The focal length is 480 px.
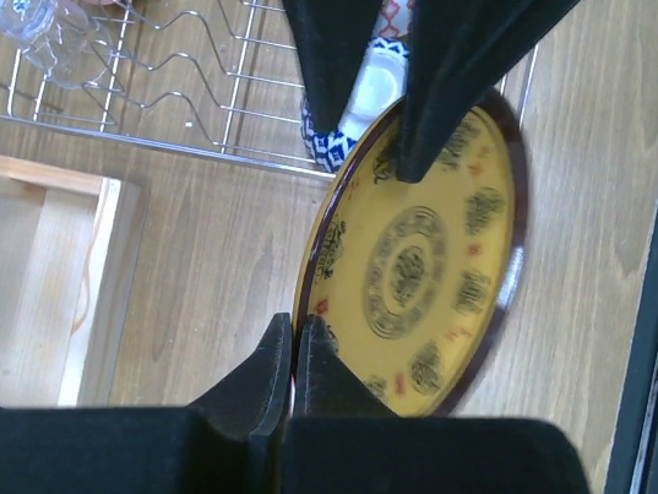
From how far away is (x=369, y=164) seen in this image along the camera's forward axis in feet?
0.505

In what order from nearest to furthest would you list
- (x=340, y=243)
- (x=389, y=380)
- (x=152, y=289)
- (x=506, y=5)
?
(x=506, y=5), (x=340, y=243), (x=389, y=380), (x=152, y=289)

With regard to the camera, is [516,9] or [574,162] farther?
[574,162]

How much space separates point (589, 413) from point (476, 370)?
0.759 ft

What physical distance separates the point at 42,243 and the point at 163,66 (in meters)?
0.193

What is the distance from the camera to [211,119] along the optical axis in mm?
429

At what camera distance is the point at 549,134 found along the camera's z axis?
1.343 ft

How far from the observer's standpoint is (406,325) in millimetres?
205

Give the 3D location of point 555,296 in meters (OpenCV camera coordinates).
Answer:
(0.190, 0.041, 0.401)

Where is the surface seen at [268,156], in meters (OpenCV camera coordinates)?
(-0.053, -0.079, 0.424)

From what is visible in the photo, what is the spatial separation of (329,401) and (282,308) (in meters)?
0.337

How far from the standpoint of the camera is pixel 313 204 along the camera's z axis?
16.48 inches

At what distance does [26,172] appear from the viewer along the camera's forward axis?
0.383 m

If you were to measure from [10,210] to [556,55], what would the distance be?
0.501 m

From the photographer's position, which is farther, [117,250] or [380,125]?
[117,250]

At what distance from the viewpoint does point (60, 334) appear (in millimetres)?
421

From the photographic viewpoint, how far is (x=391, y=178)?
168 mm

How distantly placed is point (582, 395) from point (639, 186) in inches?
7.08

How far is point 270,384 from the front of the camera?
0.090 m

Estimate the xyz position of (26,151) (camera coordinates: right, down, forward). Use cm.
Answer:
(-28.0, -8.8, 43.9)

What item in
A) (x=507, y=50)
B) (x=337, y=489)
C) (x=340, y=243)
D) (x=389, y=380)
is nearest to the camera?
(x=337, y=489)

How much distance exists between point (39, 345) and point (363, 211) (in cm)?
38.9

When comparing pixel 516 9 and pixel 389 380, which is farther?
pixel 389 380
